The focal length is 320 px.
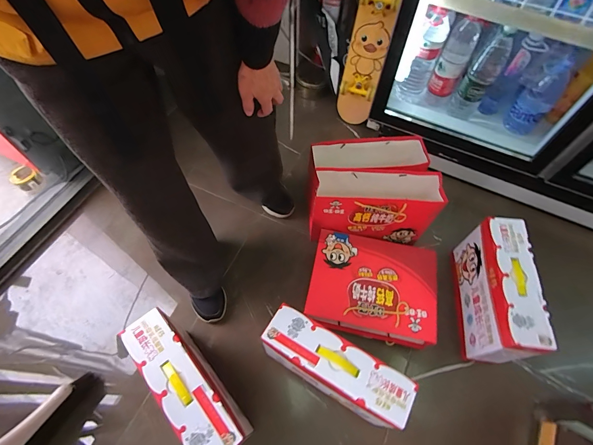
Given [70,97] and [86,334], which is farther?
[86,334]

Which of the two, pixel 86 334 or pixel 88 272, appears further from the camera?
pixel 88 272

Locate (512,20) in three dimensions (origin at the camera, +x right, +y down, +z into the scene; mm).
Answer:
(568, -529, 833)

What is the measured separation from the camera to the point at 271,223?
43.50 inches

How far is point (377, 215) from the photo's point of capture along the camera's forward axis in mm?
903

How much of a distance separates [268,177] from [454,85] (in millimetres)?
710

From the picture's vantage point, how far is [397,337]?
88.6 cm

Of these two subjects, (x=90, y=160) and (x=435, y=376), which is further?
(x=435, y=376)

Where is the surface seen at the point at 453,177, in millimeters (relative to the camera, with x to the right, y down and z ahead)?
(587, -169, 1186)

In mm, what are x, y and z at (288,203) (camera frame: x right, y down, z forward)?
(-27, -64, 1084)

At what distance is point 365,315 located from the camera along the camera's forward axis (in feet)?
2.774

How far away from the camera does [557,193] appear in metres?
1.024

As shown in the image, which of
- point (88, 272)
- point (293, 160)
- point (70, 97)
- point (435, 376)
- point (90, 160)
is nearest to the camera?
point (70, 97)

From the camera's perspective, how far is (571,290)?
3.421 feet

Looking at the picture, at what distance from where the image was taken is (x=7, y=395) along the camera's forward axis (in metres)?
1.001

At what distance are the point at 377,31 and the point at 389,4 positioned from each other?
0.092m

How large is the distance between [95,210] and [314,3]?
1162mm

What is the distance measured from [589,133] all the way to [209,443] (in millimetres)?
1202

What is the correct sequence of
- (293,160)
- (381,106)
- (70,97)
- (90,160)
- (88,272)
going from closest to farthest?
(70,97) < (90,160) < (88,272) < (381,106) < (293,160)

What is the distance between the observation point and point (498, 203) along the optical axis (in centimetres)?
119.0

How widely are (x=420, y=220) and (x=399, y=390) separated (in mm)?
460

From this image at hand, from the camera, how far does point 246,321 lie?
0.928 meters

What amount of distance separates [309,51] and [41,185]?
1162 millimetres
